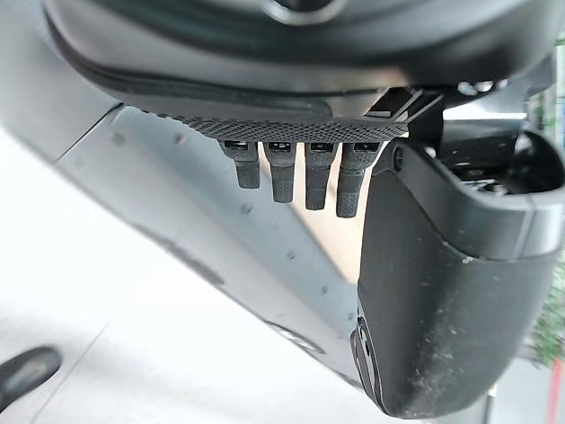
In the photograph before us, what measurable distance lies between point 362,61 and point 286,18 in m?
0.014

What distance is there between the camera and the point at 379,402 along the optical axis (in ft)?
0.327

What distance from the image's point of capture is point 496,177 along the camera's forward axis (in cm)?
5.7

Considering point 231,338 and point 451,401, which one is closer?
point 451,401

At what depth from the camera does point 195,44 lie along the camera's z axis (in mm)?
47

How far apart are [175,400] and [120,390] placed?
0.130 meters

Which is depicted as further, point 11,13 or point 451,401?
point 11,13

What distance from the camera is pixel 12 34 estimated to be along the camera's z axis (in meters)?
0.222

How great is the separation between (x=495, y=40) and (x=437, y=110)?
1.5 centimetres

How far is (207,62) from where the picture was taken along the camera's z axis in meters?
0.050

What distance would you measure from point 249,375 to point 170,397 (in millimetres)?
231

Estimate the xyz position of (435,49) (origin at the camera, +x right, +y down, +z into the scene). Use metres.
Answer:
(0.024, -0.025, 0.043)

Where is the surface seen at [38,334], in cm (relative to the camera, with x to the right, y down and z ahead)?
(-43.9, 22.1, 50.5)

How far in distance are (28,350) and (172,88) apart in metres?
0.668

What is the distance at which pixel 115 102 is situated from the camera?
0.234 m

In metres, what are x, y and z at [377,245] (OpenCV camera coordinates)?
(0.031, 0.011, 0.087)

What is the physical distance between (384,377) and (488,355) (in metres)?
0.037

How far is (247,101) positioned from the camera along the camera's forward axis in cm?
5.8

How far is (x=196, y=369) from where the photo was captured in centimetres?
68.4

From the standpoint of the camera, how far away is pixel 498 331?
0.201 feet

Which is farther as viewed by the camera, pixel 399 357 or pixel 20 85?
pixel 20 85

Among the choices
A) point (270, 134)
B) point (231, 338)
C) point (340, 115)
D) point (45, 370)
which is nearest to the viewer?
point (340, 115)

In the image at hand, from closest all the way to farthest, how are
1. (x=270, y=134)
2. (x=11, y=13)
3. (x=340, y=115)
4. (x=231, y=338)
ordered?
1. (x=340, y=115)
2. (x=270, y=134)
3. (x=11, y=13)
4. (x=231, y=338)
